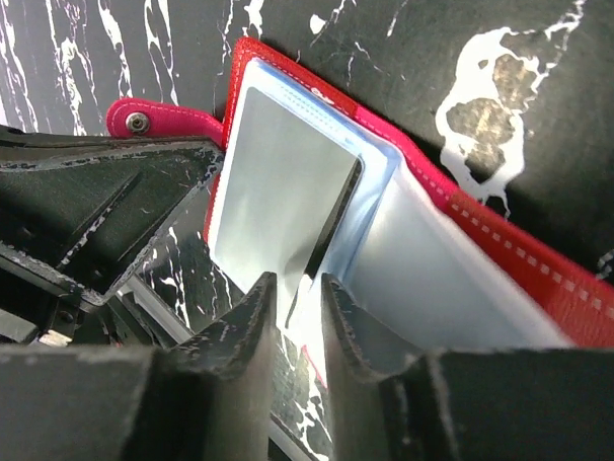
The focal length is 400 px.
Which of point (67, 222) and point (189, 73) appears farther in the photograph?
point (189, 73)

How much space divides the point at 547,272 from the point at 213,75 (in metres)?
0.15

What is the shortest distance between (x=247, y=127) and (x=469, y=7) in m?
0.08

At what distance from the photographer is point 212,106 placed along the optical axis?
0.18 m

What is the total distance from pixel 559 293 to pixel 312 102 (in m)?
0.09

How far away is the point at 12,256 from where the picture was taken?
0.14 meters

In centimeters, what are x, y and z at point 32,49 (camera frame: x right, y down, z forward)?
(-23.1, -15.3, 33.1)

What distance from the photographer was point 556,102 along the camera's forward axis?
0.09 meters

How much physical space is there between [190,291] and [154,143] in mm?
118

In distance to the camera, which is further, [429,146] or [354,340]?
[429,146]

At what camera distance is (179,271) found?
254 millimetres

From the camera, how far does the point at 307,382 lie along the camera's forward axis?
0.622 ft

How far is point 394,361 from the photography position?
0.234ft

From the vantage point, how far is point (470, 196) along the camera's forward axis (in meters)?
0.11

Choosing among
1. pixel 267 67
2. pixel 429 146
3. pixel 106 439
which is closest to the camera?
pixel 106 439

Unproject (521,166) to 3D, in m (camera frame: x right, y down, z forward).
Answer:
(0.053, -0.016, 0.098)

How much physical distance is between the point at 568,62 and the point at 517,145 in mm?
20

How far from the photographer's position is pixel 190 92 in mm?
188

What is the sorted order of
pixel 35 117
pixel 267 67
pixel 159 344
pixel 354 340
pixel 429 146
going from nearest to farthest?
pixel 354 340 < pixel 429 146 < pixel 267 67 < pixel 159 344 < pixel 35 117

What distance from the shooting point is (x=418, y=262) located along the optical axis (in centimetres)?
11.6

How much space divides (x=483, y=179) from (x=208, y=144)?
111 mm

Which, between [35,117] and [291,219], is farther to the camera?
[35,117]

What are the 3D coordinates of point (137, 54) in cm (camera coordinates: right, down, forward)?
(-9.2, -9.5, 21.3)
